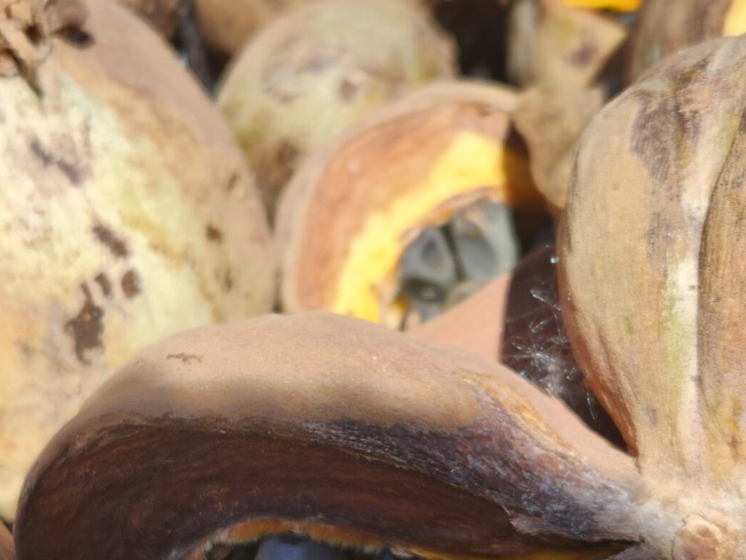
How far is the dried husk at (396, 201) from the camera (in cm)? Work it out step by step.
Endpoints: (511, 89), (290, 312)
Real span ≈ 6.5 cm
Span in pixels = √((511 - 290)² + (312 - 89)²) = 314 px
Focal length ≈ 1220 px
Depth = focal length × real span / span in pixels = 1220 × 6.5 / 314 = 25.3 cm
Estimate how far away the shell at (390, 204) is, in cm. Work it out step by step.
Endpoints: (286, 311), (509, 89)
Real span ≈ 6.5 cm
Span in pixels = √((509 - 286)² + (311 - 89)²) = 315 px
Depth = focal length × real span / span in pixels = 1220 × 6.5 / 315 = 25.2 cm
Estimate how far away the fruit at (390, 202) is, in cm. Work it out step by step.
Endpoints: (507, 88), (287, 312)
Real span ≈ 6.5 cm
Span in pixels = √((507 - 287)² + (312 - 88)²) = 314 px
Depth = focal length × real span / span in pixels = 1220 × 6.5 / 314 = 25.3 cm
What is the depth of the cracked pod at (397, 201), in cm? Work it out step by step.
Endpoints: (510, 89), (290, 311)
Real span ≈ 6.5 cm
Span in pixels = √((510 - 290)² + (311 - 89)²) = 313 px
Depth = focal length × real span / span in pixels = 1220 × 6.5 / 313 = 25.3 cm
